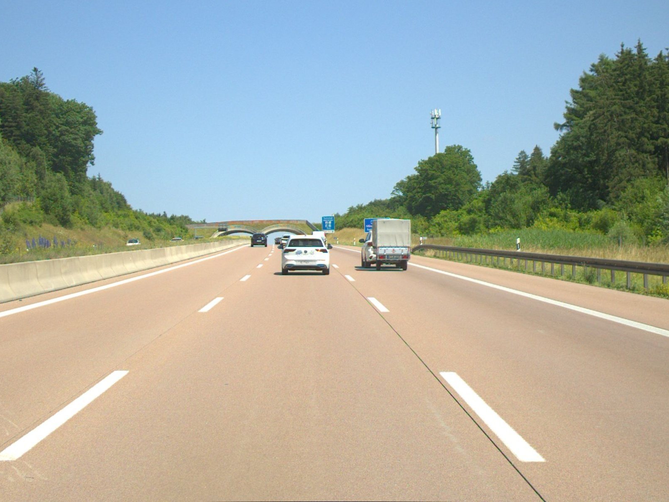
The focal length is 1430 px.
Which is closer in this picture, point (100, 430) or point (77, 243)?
point (100, 430)

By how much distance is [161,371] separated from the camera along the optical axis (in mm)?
15559

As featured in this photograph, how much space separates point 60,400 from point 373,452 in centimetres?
405

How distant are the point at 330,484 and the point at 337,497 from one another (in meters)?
0.35

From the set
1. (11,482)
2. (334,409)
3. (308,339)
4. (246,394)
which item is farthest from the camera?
(308,339)

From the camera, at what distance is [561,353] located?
17919 millimetres

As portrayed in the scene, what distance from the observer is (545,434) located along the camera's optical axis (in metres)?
10.8

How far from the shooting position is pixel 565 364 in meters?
16.5

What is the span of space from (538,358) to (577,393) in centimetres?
353

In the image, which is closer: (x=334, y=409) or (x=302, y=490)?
(x=302, y=490)

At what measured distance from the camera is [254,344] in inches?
760

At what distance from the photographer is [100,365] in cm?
1611

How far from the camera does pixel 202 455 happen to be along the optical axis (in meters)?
9.78

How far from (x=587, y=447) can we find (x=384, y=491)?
7.64ft

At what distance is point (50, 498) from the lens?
8.19 m

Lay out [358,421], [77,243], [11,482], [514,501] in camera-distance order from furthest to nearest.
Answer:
1. [77,243]
2. [358,421]
3. [11,482]
4. [514,501]

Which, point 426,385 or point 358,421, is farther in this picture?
point 426,385

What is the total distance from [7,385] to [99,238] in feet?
130

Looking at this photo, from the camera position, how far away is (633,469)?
9231 millimetres

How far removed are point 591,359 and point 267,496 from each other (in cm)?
937

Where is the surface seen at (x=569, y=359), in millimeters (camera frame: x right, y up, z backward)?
(2820, -1288, -17193)

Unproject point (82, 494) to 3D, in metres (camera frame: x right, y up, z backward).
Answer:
(-1.46, -1.40, -8.30)

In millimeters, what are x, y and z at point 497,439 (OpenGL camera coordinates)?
(1199, -1378, -10569)
